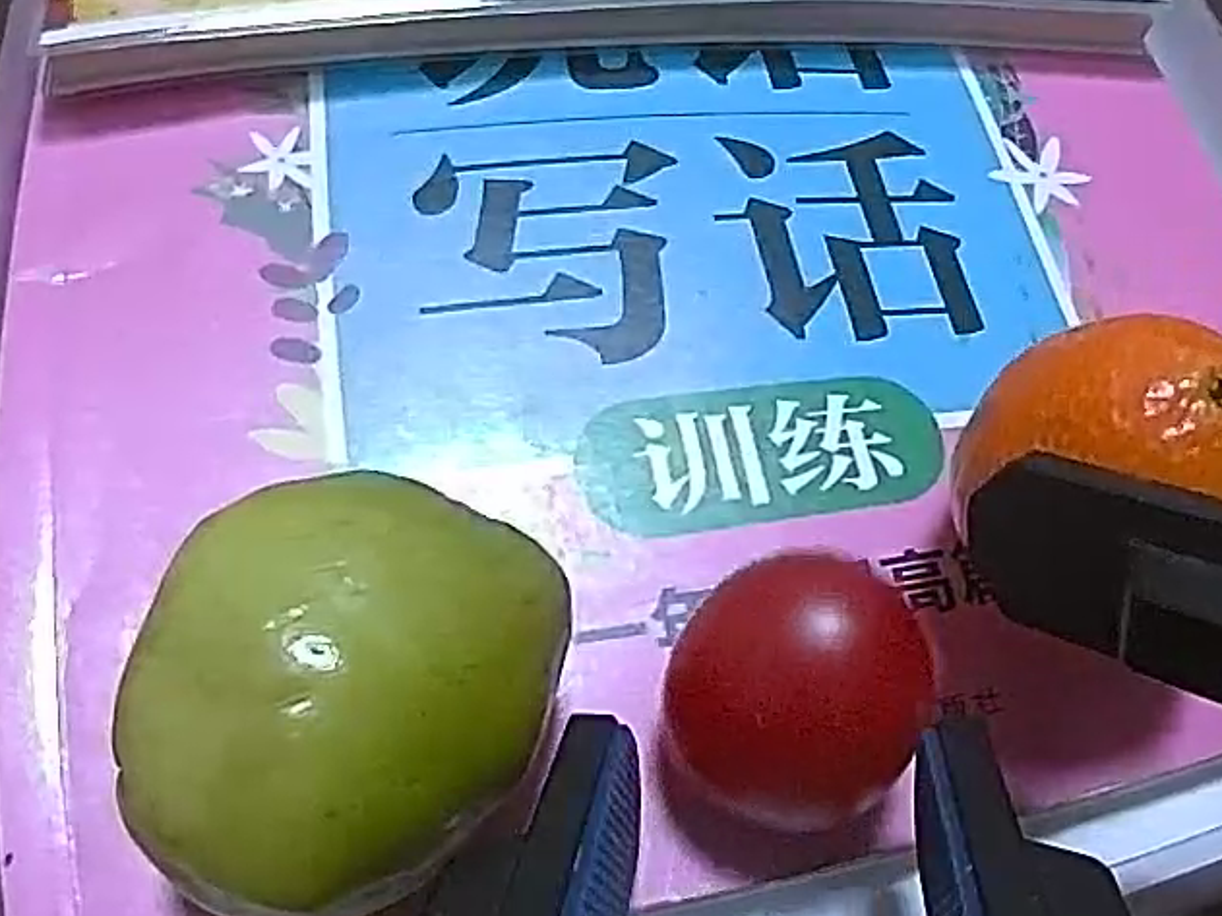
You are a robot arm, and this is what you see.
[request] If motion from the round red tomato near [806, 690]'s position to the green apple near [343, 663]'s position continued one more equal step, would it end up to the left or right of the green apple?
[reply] left
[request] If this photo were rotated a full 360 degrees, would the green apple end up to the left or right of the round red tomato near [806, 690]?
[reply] left
